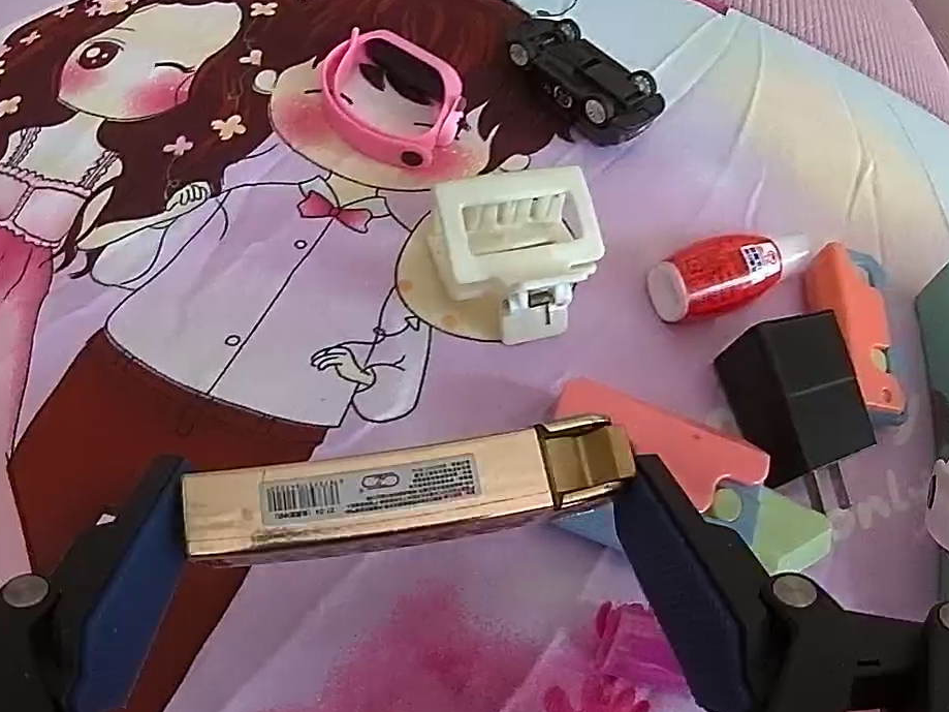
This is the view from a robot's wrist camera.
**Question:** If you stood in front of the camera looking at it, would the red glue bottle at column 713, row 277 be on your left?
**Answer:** yes

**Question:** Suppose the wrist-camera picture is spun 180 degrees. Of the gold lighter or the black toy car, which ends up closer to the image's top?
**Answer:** the gold lighter

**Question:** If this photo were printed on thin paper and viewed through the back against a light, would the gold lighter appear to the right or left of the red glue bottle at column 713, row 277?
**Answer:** right

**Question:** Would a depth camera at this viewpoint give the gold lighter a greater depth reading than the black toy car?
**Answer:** no

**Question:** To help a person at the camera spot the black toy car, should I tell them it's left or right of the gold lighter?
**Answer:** right

